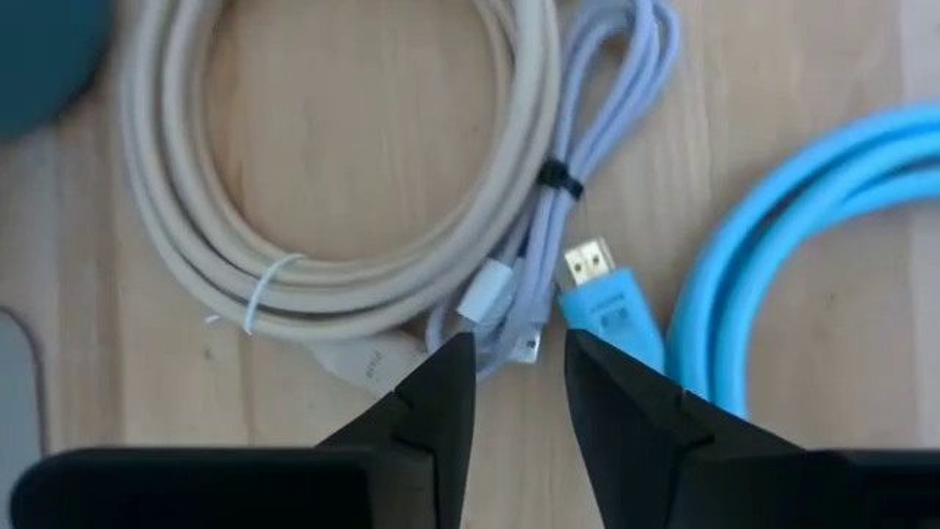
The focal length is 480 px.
Ignoring left-right and up-down, how far ahead of the fingers along the tool axis is the beige coil near <317, 175>? In inches, please. No need to be exact.
2 inches.
How should I move, left or right, to get my gripper in line with the USB plug near <605, 300>?
Right.
How far do I need to slide sideways to line up with the beige coil near <317, 175>? In inches, please. No need to be exact.
Left 2 inches.
